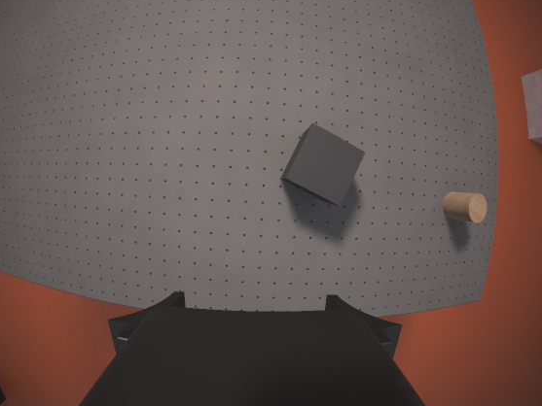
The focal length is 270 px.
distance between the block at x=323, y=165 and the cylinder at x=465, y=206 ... 16 cm
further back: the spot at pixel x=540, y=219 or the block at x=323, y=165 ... the spot at pixel x=540, y=219
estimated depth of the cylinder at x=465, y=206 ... 23 cm
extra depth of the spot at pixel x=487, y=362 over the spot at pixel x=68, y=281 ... 94 cm
